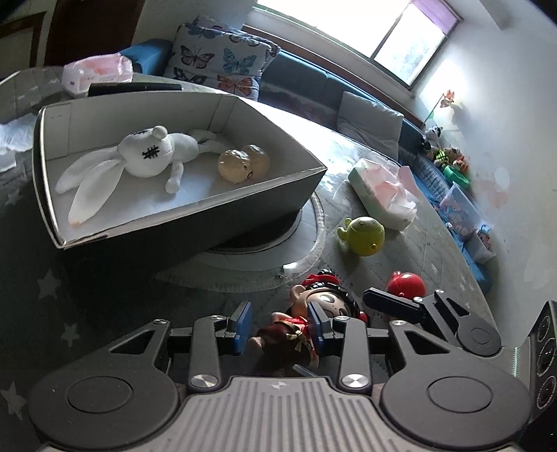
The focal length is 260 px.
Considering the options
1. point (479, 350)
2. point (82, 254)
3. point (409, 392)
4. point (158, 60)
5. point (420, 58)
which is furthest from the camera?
point (420, 58)

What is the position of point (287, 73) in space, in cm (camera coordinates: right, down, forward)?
(5.3, -123.1, 157.2)

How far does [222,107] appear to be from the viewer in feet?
1.100

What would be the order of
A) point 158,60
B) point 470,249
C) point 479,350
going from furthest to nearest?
point 470,249 > point 158,60 > point 479,350

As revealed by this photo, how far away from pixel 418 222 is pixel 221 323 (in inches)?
21.12

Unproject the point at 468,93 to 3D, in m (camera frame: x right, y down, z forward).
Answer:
(1.873, -1.502, 1.722)

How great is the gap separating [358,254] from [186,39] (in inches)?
63.65

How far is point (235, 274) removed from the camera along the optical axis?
229 mm

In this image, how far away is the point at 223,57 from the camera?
4.003 feet

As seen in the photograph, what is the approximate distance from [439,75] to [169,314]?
3.309 m

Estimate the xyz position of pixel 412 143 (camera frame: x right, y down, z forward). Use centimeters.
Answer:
(124.1, -95.8, 208.0)

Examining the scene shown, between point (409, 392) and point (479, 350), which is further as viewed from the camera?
point (479, 350)

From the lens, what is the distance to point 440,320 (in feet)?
0.553

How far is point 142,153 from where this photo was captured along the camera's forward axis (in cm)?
21.0

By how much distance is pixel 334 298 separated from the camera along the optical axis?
180mm

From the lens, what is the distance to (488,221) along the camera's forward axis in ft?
5.226

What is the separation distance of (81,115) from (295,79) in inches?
71.30

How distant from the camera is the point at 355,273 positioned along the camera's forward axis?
30.2 cm

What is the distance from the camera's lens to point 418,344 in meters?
0.078

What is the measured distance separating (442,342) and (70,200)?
28.0cm

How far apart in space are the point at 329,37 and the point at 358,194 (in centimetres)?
258.0

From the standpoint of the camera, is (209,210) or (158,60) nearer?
(209,210)

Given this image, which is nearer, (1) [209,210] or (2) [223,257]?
(1) [209,210]
